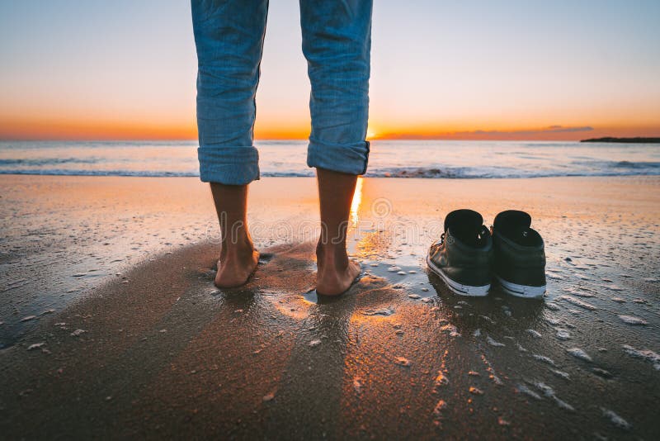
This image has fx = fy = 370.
[request] How wide should I open the fingers to get around the black sneaker located at (518, 255)?
Options: 104 mm | 58 mm
[reply] 104 mm
[request] Length of the denim cuff located at (339, 156) (longest side)?
Options: 115 mm | 175 mm
[reply] 115 mm
[request] Estimate the distance between the camera and the pair of sneakers.
Options: 730 mm | 375 mm
[reply] 730 mm
